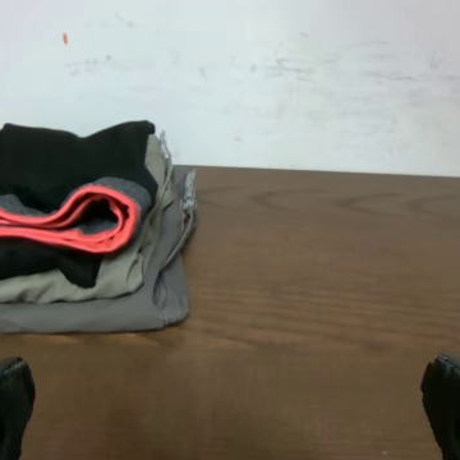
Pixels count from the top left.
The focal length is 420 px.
Quick check: fingertips to the black cloth at 38,161, along the approach axis, how far in centimeters? Tell me briefly.

30.6cm more.

For alignment with the black cloth at 38,161, what lateral step should the arm take in centimeters? Tell me briefly.

18.0cm left, approximately.

